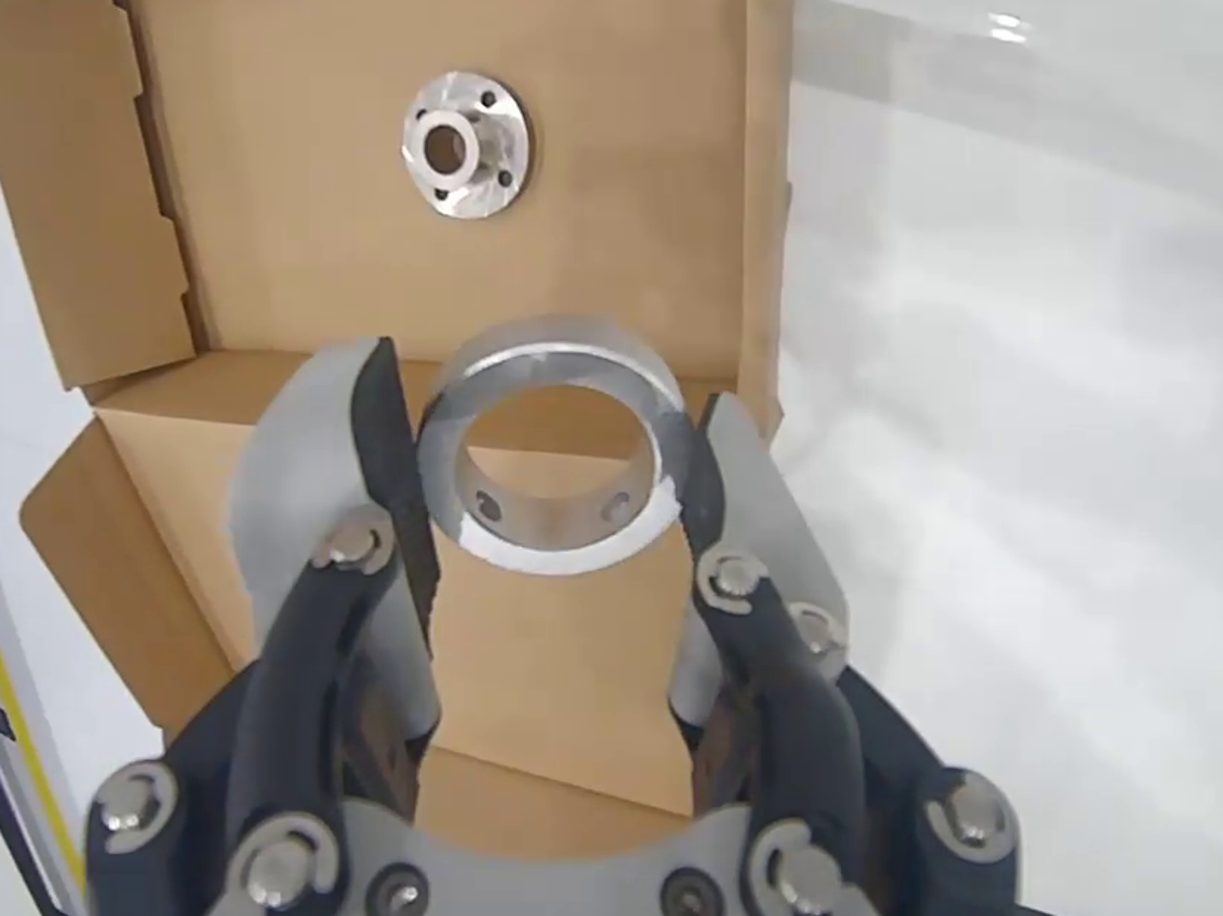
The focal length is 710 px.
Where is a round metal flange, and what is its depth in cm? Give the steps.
Position in the image: (463, 145)
Opposite edges: (435, 79), (501, 211)
Span in pixels = √((501 − 435)² + (211 − 79)²) = 148 px
Real span ≈ 5.7 cm
Depth = focal length × real span ÷ span in pixels = 710 × 5.7 ÷ 148 = 27.3 cm
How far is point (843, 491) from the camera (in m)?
0.28
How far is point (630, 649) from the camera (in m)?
0.29
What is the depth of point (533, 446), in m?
0.25
